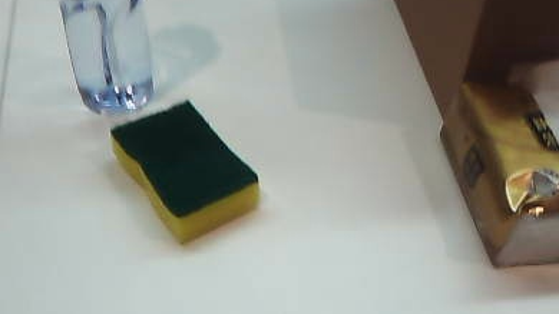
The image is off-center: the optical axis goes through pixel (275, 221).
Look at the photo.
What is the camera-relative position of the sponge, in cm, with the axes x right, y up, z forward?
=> (-5.5, 2.6, 46.4)
